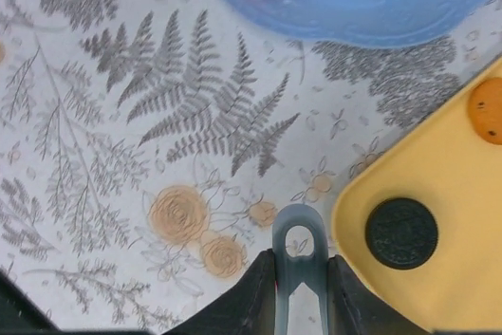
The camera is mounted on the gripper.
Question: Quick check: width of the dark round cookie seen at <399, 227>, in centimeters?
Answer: I'd say 4.5 centimeters.

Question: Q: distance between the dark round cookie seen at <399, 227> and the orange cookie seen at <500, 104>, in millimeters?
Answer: Roughly 104 millimeters.

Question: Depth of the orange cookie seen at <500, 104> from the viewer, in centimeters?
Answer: Its depth is about 26.6 centimeters.

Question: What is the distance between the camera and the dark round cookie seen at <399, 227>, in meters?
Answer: Close to 0.259 meters.

